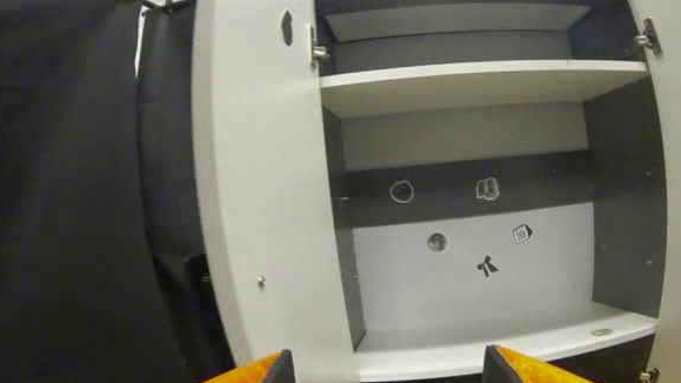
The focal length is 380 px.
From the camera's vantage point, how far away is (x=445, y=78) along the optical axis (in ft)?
1.253

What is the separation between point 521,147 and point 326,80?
398 mm

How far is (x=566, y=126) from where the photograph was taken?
1.932 feet

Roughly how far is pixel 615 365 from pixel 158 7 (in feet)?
4.631

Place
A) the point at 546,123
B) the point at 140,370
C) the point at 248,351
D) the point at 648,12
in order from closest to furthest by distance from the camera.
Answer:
the point at 248,351 < the point at 648,12 < the point at 546,123 < the point at 140,370

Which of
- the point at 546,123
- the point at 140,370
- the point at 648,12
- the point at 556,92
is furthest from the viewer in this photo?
the point at 140,370

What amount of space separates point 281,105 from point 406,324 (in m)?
0.525

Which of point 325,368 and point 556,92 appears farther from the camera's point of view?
point 556,92

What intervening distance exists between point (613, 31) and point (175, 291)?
1102 mm

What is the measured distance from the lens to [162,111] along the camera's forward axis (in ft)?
2.883

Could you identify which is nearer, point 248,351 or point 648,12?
point 248,351

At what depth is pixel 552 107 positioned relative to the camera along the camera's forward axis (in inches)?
23.26

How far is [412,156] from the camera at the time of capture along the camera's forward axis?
2.077ft

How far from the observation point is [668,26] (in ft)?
0.844

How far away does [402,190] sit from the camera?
2.091 ft

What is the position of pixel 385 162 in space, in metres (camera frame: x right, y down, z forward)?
(0.076, -0.056, 0.640)

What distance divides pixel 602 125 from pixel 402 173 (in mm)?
359

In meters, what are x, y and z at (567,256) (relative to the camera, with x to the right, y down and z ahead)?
(0.416, 0.139, 0.595)

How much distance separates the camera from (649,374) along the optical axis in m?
0.324

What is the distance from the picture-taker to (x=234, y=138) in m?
0.211

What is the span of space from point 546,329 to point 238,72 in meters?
0.561

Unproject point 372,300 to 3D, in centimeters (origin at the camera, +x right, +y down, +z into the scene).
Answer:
(5.3, 22.3, 65.0)
